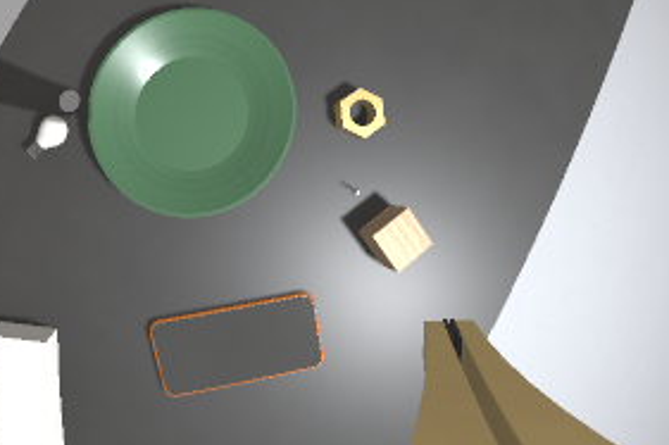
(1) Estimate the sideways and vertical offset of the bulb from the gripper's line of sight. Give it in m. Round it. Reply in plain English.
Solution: Shift 0.28 m left and 0.08 m up.
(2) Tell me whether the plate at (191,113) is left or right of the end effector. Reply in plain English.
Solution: Left, as far as I can tell.
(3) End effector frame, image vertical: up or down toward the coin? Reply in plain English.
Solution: The gripper should go up.
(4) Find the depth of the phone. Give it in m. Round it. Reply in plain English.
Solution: About 0.43 m from the camera.
